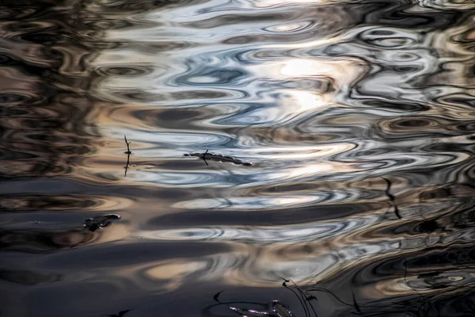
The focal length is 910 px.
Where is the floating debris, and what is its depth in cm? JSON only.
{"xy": [218, 158], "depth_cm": 223.0}
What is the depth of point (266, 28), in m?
2.789
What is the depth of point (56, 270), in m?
1.824
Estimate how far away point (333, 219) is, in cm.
201.9
